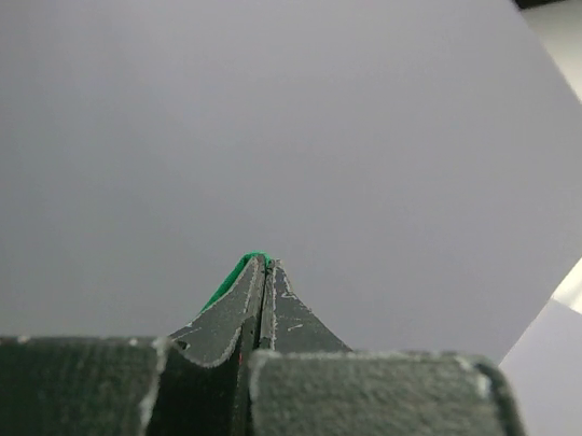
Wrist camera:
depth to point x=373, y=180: 79.4 cm
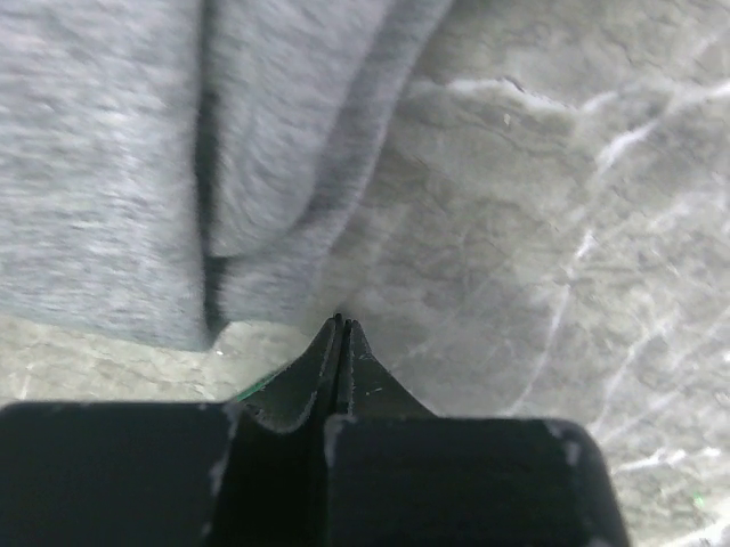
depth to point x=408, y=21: 7.3 cm
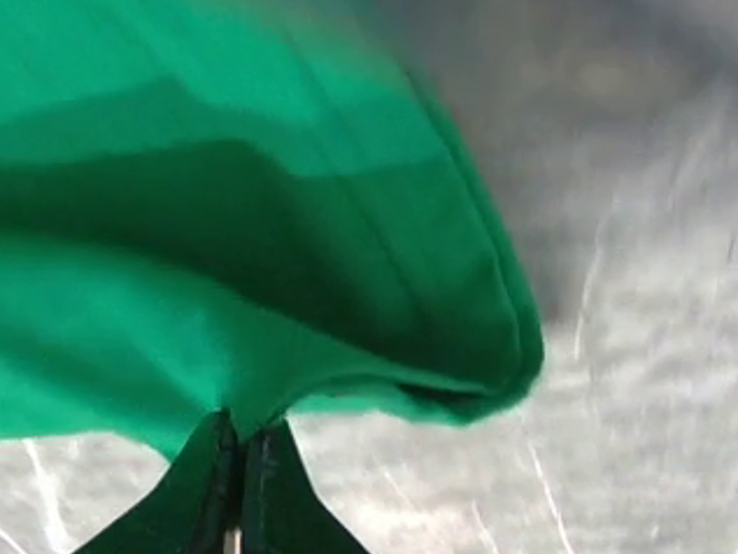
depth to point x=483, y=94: 17.0 cm
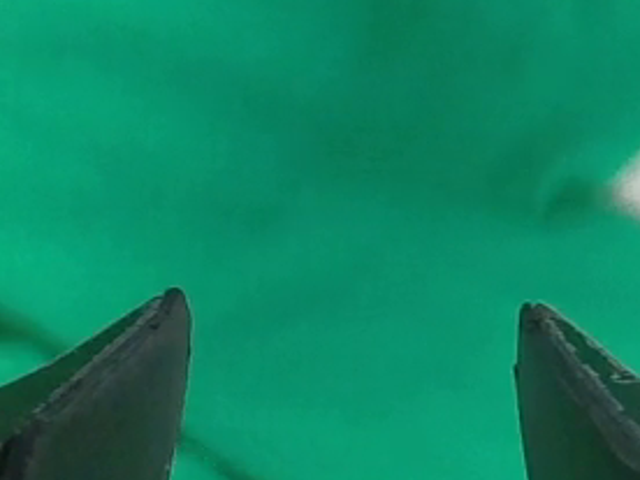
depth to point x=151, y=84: 22.2 cm
